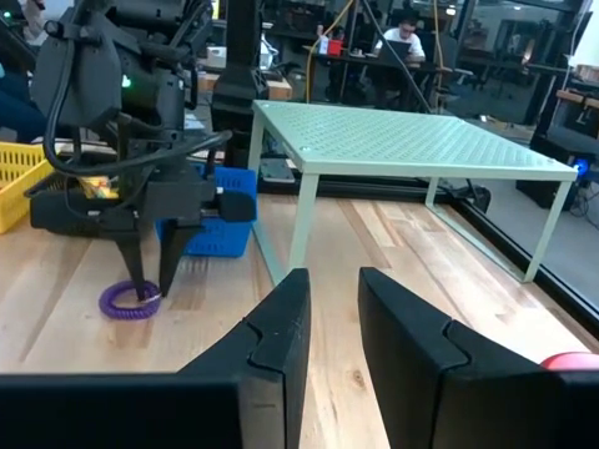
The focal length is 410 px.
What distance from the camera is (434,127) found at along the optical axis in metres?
0.529

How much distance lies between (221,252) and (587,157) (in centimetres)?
348.6

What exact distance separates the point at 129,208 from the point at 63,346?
0.120 metres

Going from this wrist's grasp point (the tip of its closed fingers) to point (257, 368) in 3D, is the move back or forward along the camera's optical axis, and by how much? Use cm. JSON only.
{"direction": "back", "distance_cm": 5.0}

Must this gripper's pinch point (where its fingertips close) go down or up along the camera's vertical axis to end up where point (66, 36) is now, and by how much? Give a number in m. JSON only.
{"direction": "up", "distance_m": 0.138}

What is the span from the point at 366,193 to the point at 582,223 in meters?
3.070

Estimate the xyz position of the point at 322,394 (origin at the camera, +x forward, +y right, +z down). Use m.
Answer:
(0.317, 0.018, 0.133)

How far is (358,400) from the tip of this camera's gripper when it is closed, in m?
0.242

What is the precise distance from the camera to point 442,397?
0.061 metres

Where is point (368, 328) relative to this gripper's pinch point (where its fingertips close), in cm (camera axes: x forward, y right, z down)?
(-1.1, 0.5, 0.7)

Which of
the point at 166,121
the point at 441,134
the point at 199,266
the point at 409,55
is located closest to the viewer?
the point at 166,121

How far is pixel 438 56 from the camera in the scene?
12.626 ft

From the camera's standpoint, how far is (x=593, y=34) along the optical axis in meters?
3.432

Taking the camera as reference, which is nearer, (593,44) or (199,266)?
(199,266)

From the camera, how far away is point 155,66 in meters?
0.320

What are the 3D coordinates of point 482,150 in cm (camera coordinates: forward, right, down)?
(45.7, 20.7, -8.4)

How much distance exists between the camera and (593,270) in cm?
235.5

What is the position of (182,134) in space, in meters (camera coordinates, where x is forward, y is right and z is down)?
(0.339, -0.097, -0.076)

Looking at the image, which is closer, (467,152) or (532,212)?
(467,152)

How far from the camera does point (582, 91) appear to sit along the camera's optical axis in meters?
3.241

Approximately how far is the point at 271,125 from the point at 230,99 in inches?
5.71

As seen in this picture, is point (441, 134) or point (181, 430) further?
point (441, 134)

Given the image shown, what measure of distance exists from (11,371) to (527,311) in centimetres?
49.1

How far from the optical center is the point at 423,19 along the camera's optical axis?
12.383ft

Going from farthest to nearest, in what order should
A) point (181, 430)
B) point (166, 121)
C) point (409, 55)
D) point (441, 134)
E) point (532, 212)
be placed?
point (409, 55) → point (532, 212) → point (441, 134) → point (166, 121) → point (181, 430)

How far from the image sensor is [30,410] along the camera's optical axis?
0.034m

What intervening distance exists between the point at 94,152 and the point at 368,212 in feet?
1.329
